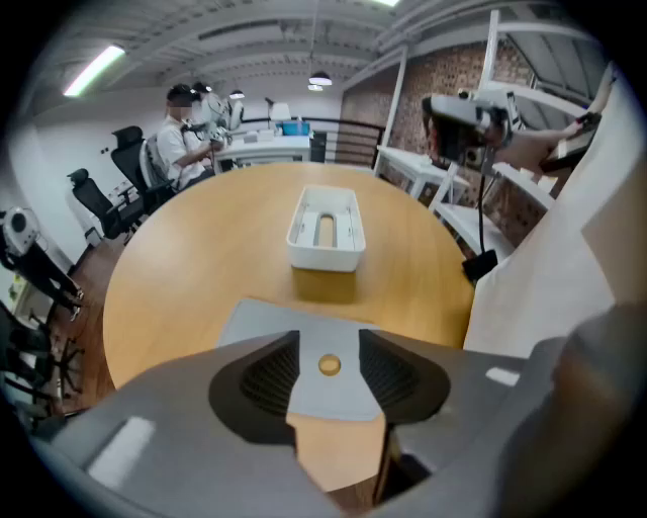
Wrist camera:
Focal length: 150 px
pixel column 259, row 347 depth value - 0.065 metres.
estimated depth of pixel column 287, row 391 - 0.078 metres.
pixel column 263, row 353 vs pixel column 337, row 222 nearer - Pixel column 263, row 353.
